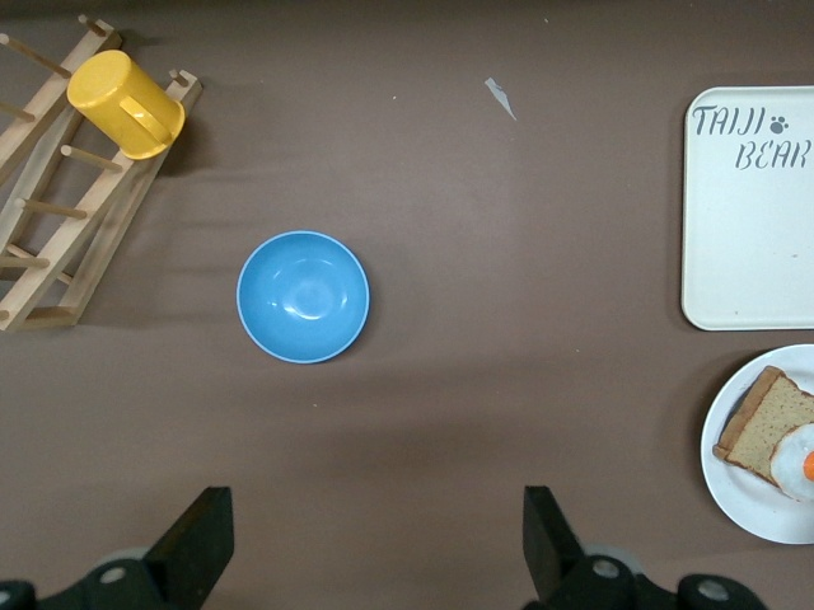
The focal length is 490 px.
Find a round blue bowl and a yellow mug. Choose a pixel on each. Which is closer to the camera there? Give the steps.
Round blue bowl: at (304, 296), depth ≈ 53.6 cm
Yellow mug: at (125, 102), depth ≈ 42.6 cm
Comparison: 42.6 < 53.6
Answer: yellow mug
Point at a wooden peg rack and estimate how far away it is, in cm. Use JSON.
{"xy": [52, 243], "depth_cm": 47.2}
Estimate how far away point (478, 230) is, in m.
0.545
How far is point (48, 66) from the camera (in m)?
0.468
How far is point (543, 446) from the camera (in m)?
0.559
